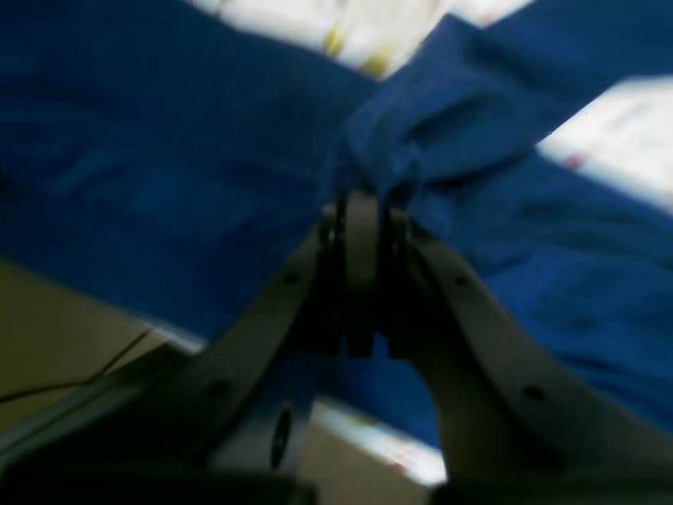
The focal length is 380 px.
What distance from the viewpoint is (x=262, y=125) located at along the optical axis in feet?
0.650

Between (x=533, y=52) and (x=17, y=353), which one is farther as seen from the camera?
(x=17, y=353)

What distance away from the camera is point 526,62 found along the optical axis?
0.544 feet

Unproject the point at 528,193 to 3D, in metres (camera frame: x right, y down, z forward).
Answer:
(0.092, -0.028, 0.176)

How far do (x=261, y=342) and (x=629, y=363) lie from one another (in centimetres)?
18.8

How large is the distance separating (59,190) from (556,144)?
0.828ft

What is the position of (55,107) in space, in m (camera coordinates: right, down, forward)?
(-0.146, -0.076, 0.214)

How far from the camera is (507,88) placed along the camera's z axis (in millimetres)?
167

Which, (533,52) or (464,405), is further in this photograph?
(533,52)

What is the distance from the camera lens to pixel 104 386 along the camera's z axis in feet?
0.941

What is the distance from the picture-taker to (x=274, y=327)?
0.235 ft

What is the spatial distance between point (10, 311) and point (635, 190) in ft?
5.071

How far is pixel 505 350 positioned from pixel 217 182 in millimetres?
175

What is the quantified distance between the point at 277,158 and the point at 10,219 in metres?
0.146

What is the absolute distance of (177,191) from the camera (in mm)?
205

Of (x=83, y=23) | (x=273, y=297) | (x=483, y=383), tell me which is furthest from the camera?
(x=83, y=23)

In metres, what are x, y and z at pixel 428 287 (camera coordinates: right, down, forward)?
(0.020, 0.008, 0.084)

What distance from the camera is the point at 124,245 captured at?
209mm

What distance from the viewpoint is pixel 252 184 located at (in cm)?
20.1

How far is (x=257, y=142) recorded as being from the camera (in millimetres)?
199

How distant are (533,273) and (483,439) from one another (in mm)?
137

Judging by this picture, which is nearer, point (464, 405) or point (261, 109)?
point (464, 405)

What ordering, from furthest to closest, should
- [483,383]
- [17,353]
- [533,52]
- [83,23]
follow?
[17,353] → [83,23] → [533,52] → [483,383]
